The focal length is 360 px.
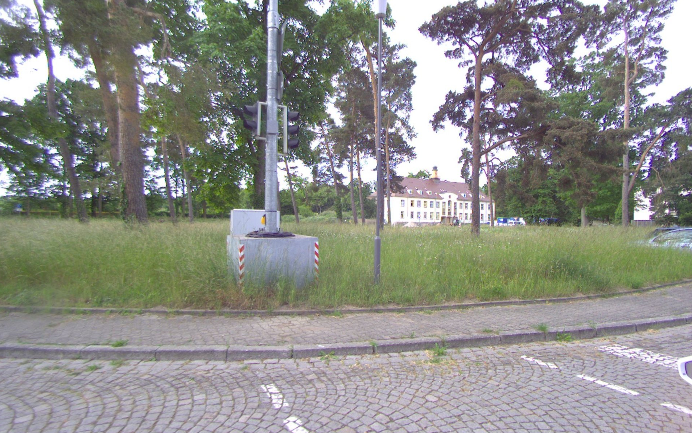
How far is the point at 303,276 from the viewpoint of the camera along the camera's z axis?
6.18 m

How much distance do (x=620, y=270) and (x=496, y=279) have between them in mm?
3455

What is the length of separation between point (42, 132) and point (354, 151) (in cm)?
4318

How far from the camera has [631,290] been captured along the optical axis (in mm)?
7674

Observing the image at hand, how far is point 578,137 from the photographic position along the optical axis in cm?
1395

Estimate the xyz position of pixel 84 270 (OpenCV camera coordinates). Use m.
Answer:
(-4.57, 0.91, 6.28)

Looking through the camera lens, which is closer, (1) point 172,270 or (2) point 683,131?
(1) point 172,270

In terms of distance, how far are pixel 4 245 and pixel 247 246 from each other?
170 inches

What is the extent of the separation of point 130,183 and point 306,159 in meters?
10.5

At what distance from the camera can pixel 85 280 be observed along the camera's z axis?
620 centimetres

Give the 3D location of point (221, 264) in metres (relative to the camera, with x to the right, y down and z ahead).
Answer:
(-2.04, 0.76, 5.86)

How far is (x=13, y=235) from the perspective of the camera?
255 inches

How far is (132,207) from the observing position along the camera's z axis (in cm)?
1091

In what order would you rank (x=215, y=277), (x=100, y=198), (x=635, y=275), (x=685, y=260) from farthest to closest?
(x=100, y=198) → (x=685, y=260) → (x=635, y=275) → (x=215, y=277)

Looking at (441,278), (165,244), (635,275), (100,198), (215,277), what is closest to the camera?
(215,277)

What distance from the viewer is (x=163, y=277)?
6128 millimetres

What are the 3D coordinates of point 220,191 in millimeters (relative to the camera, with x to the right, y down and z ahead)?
(-7021, -1368, 20066)

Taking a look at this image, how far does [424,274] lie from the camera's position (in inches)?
281

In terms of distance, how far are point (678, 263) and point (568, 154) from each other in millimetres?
5706

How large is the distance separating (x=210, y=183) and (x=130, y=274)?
14035mm

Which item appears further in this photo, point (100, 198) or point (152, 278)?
point (100, 198)

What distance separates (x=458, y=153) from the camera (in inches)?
2623
